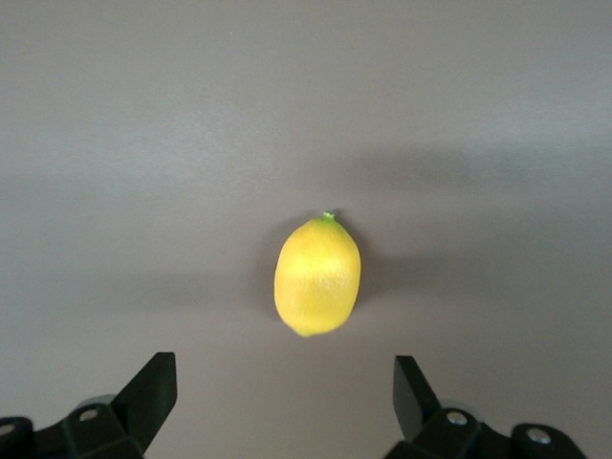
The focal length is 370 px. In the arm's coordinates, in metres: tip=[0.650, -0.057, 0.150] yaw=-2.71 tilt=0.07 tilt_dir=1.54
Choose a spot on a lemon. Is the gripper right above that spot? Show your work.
Lemon: at (316, 276)
Where the gripper would land: (298, 302)
Error right in the picture ≈ 0.013 m
Error up in the picture ≈ 0.018 m
Picture right, in the arm's axes = (cos(yaw), sin(yaw)) = (cos(-2.71), sin(-2.71)) = (-0.908, -0.418)
Picture up, in the arm's axes = (-sin(yaw), cos(yaw)) = (0.418, -0.908)
Move = error right · picture right + error up · picture up = 0.013 · (-0.908, -0.418) + 0.018 · (0.418, -0.908) = (-0.004, -0.022) m
Goal = tip + move = (0.650, -0.057) + (-0.004, -0.022) = (0.646, -0.079) m
Length of the move = √((-0.004)² + (-0.022)²) = 0.022 m
Lined up (within 0.02 m)? 0.022 ≥ 0.02, so no
